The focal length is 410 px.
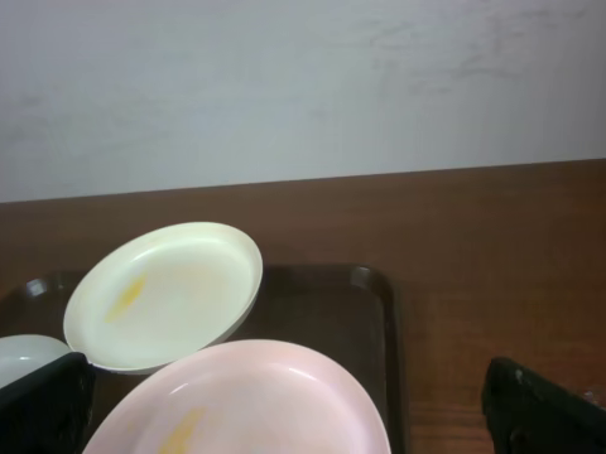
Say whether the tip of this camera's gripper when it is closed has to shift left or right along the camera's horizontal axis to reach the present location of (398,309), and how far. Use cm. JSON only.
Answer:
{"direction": "right", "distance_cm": 8.6}

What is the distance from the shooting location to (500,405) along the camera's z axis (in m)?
0.089

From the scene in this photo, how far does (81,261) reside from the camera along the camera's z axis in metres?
0.507

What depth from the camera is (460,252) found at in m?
0.420

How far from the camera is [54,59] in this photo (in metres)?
0.579

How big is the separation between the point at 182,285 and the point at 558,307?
34.5cm

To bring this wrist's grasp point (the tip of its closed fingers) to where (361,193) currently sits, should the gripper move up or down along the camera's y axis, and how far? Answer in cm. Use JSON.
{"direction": "up", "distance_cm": 8.0}

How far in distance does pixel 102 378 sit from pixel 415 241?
1.078 ft

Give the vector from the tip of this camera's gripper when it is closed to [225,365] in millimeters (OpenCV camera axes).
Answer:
(-55, 71, 214)

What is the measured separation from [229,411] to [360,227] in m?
0.269

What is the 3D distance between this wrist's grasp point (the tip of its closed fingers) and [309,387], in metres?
0.212

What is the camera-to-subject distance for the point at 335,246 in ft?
1.510

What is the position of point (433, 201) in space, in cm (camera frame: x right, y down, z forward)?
(16.3, -3.2, 52.0)

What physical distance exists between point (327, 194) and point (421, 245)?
17.5 centimetres

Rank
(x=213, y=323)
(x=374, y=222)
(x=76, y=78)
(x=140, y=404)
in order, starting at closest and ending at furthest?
(x=140, y=404) < (x=213, y=323) < (x=374, y=222) < (x=76, y=78)

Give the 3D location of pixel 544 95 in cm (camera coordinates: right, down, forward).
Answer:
(30.6, -16.7, 52.7)

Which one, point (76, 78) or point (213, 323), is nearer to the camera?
point (213, 323)

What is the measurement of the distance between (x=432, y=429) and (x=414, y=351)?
65 mm

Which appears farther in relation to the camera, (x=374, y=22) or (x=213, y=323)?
(x=374, y=22)

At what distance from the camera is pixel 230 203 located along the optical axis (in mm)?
593

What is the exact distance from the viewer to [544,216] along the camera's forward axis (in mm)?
458

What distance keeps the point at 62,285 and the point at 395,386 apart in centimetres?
38.6

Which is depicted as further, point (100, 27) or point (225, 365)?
point (100, 27)

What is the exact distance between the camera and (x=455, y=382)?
0.949ft

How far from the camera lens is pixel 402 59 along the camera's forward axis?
52.7 centimetres

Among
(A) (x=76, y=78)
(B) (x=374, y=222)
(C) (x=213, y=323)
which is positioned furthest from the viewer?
(A) (x=76, y=78)

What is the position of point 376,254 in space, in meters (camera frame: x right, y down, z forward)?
(0.078, 0.029, 0.437)
